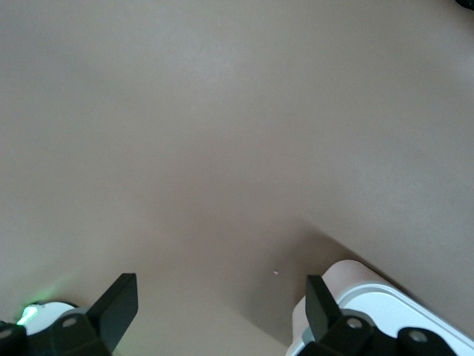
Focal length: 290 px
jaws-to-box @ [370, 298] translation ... 207 mm to the right, 136 mm down and 253 mm forward
